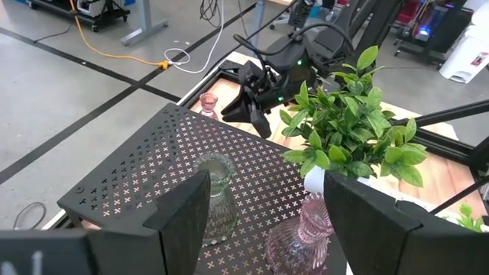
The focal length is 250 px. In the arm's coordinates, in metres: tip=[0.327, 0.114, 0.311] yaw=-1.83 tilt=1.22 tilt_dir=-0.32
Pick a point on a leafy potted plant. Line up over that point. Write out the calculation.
Leafy potted plant: pixel (351, 127)
Spot straight below the gripper: below the picture
Offset right in the picture ≈ 0.099 m
Offset up in the picture ≈ 0.119 m
Picture right, in the arm's axes = (cos(yaw), sin(yaw)) = (cos(-1.83), sin(-1.83)) = (-0.256, -0.967)
Picture up, in the arm's axes = (-sin(yaw), cos(yaw)) = (0.967, -0.256)
Move = offset right × picture right + offset up × picture up = 0.099 × (-0.256, -0.967) + 0.119 × (0.967, -0.256) = (0.090, -0.126) m
Target = tip + move = (0.327, 0.114) + (0.090, -0.126) = (0.417, -0.012) m
Distance to move = √(0.090² + (-0.126)²) = 0.155 m
Already lined up (within 0.02 m)? 0.155 ≥ 0.02, so no
